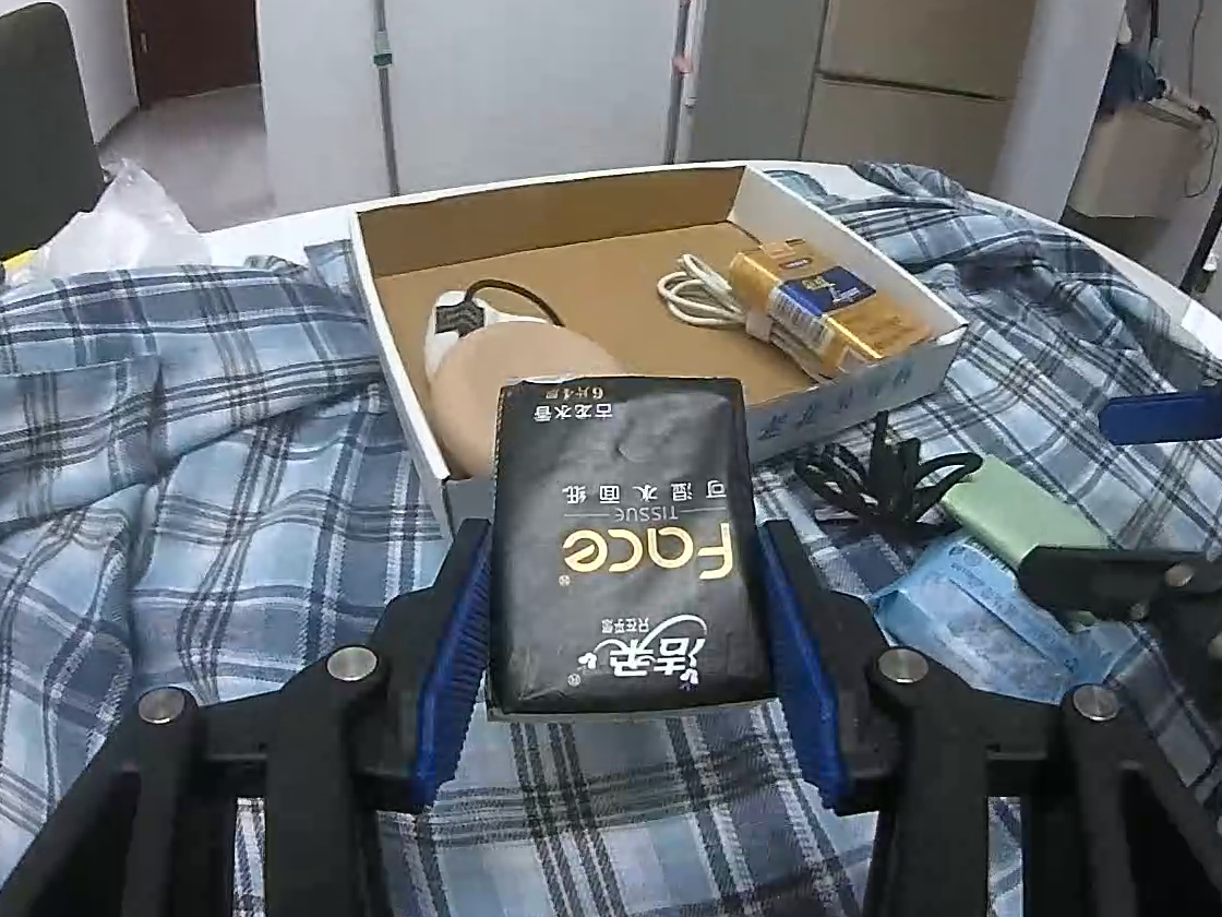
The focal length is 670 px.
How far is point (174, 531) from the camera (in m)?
0.19
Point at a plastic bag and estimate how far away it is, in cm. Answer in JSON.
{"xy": [133, 228], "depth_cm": 27.0}
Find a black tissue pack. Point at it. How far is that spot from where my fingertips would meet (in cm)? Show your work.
Where the fingertips would meet: pixel (625, 538), depth ~ 13.1 cm
Black tissue pack: pixel (624, 604), depth ~ 10.3 cm
Ahead = object depth - fingertip depth = 10.3 - 13.1 = -2.8 cm
Right of the fingertips ~ 0.0 cm
Down from the fingertips ~ 0.4 cm
Straight-line distance = sqrt(ahead**2 + right**2 + down**2) = sqrt((-2.8)**2 + 0.0**2 + 0.4**2) = 2.8 cm
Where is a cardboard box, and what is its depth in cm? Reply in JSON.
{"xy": [594, 243], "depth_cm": 37.3}
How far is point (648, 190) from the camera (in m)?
0.37
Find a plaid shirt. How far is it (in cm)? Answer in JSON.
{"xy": [115, 485], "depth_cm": 18.4}
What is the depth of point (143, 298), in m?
0.23
